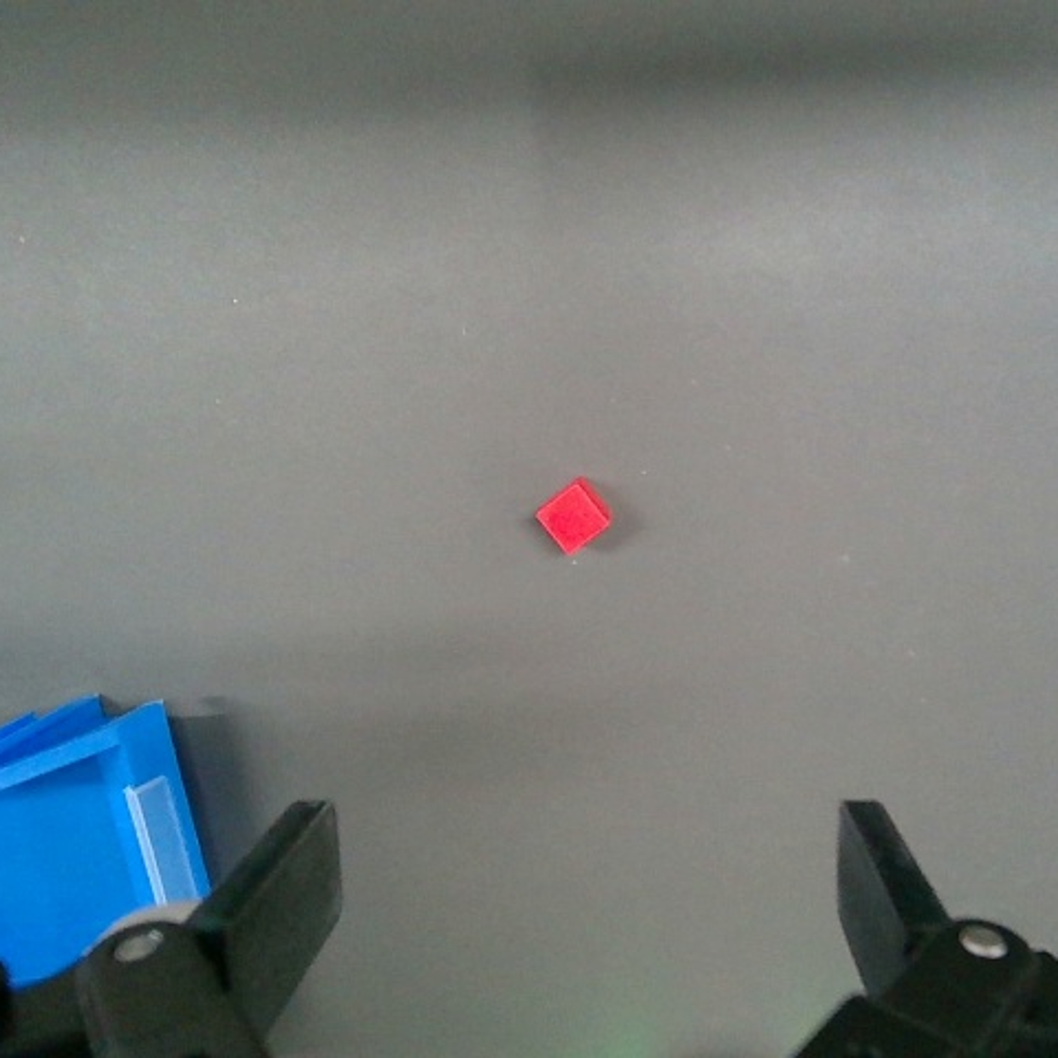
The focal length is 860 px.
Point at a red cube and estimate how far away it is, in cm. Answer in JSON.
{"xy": [574, 516], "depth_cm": 56.9}
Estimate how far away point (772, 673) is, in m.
0.62
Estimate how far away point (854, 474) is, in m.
0.59
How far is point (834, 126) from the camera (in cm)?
55.1
